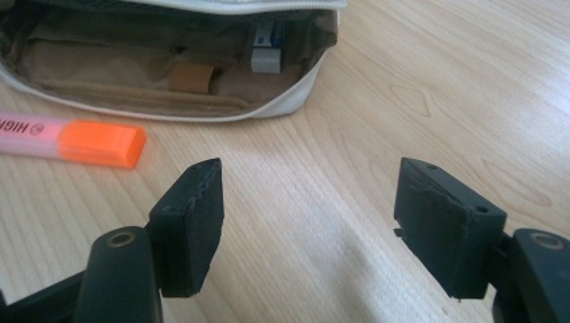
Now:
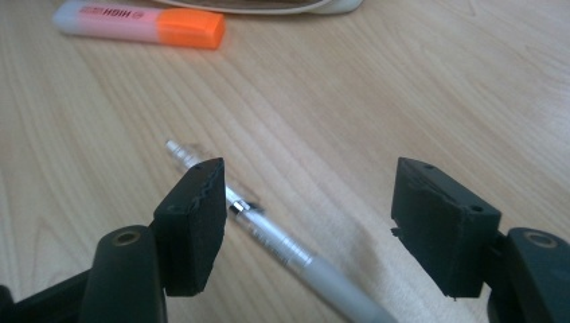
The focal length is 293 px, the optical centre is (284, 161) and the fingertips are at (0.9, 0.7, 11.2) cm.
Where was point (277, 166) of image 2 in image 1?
out of view
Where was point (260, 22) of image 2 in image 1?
[187, 127]
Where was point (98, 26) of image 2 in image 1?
out of view
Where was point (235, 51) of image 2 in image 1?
[156, 170]
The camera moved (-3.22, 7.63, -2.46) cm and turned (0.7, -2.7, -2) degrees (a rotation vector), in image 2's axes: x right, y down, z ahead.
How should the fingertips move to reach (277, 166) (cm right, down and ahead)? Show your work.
In image 1: out of view, so can't triangulate
Estimated depth: about 15.0 cm
Right of the camera = (x - centre x) * depth / focal length = (277 - 284) * 15.0 / 293 = -0.4 cm
Down from the camera = (y - centre y) * depth / focal length = (166 - 161) * 15.0 / 293 = 0.3 cm
From the fingertips = (right, down, depth) - fingertips = (-0.4, 0.3, 15.0) - (0.9, 0.7, 11.2) = (-1.3, -0.4, 3.8) cm
Would closing now pinch that exact spot? no
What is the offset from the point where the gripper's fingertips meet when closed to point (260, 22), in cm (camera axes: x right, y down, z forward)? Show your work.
In image 1: (187, 127)
Lens distortion: small
Without the rotation = (187, 127) rotated by (-0.7, 2.7, 2) degrees = (203, 128)
Shift in y = 128 - 22 = 106 px
Pixels from centre = 128 - 161 = -33 px
Depth = (focal length * move down - pixels from centre * move ahead) / shift = (293 * 7.63 - (-33) * (-2.46)) / 106 = (2235.59 - 81.18) / 106 = 2154.41 / 106 = 20.3 cm
Right of the camera = (x - centre x) * depth / focal length = (260 - 284) * 20.3 / 293 = -1.7 cm
Down from the camera = (y - centre y) * depth / focal length = (22 - 161) * 20.3 / 293 = -9.6 cm
From the fingertips = (right, down, depth) - fingertips = (-1.7, -9.6, 20.3) - (0.9, 0.7, 11.2) = (-2.6, -10.3, 9.1) cm
Would closing now pinch that exact spot? no
